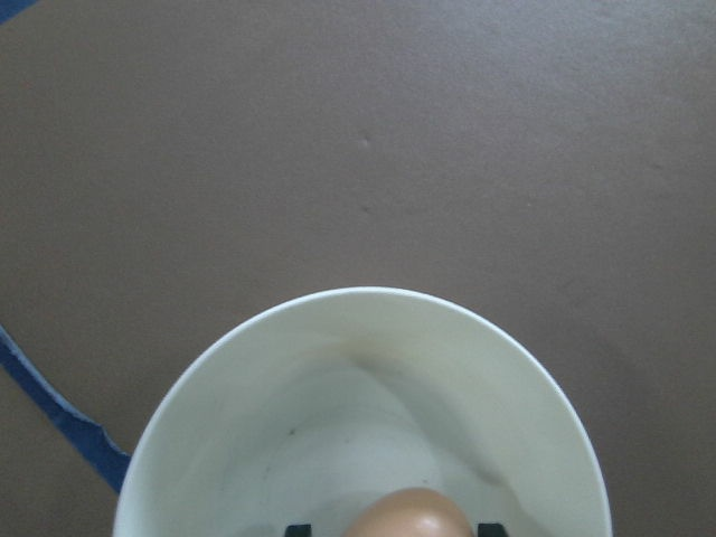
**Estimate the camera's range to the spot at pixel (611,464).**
In camera coordinates, the spot at pixel (611,464) has a depth of 18.4 centimeters.

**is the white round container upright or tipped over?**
upright, open side up

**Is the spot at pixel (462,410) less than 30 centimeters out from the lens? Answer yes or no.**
Yes

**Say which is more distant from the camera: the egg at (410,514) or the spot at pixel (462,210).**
In this photo, of the egg at (410,514) and the spot at pixel (462,210), the more distant one is the spot at pixel (462,210).

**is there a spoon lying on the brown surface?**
no, there's no spoon on it.

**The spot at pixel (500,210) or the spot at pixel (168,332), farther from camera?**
As for the spot at pixel (500,210) and the spot at pixel (168,332), the farther away is the spot at pixel (500,210).

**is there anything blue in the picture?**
yes, some blue at the left

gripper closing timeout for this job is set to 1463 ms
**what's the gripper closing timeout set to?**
it's set to 1463 ms.

